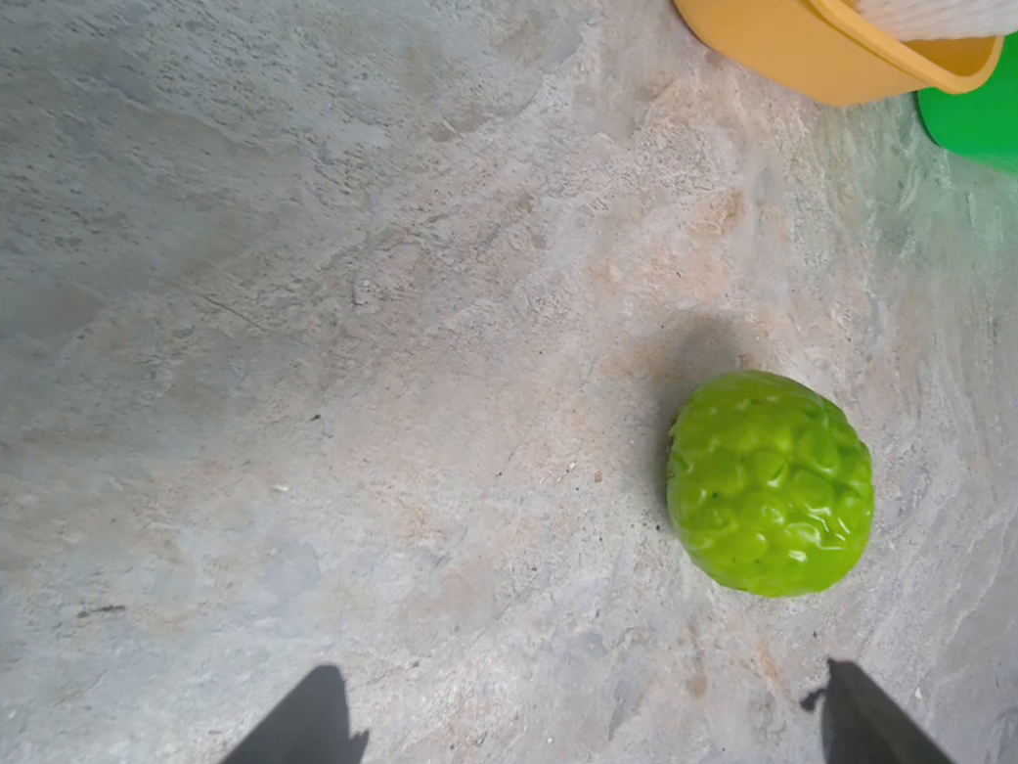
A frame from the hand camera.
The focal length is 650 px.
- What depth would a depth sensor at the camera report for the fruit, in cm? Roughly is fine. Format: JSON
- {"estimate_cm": 21}
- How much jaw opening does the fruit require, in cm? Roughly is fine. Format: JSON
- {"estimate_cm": 7}
